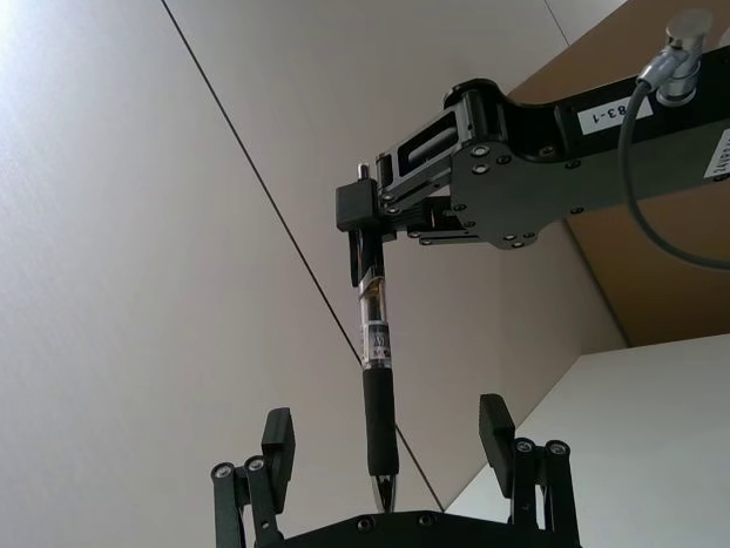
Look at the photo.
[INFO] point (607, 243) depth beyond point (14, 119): 396 millimetres
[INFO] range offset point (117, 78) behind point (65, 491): 132 millimetres
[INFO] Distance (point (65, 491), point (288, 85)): 571 millimetres
